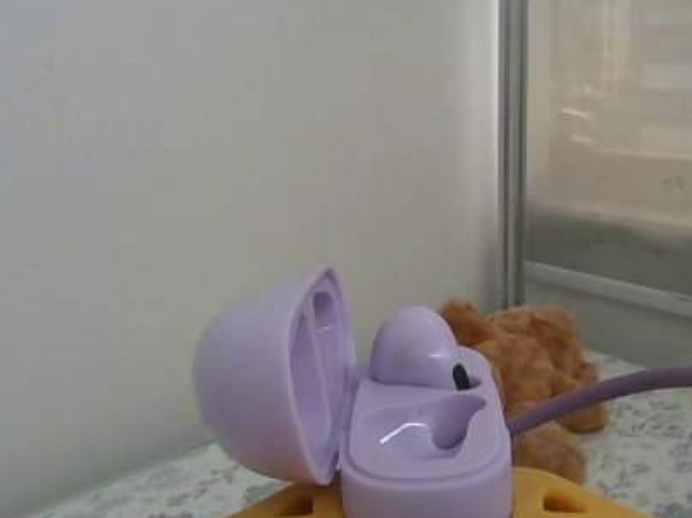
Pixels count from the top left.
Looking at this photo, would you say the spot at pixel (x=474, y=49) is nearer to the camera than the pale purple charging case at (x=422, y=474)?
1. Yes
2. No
2
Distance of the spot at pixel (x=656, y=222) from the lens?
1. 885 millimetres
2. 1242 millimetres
1
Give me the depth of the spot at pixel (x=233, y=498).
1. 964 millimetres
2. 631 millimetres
2
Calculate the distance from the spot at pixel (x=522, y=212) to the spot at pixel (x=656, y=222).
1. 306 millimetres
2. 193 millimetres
2
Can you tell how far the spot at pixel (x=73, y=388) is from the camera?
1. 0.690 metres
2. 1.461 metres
1
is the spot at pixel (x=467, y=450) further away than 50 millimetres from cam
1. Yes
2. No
1
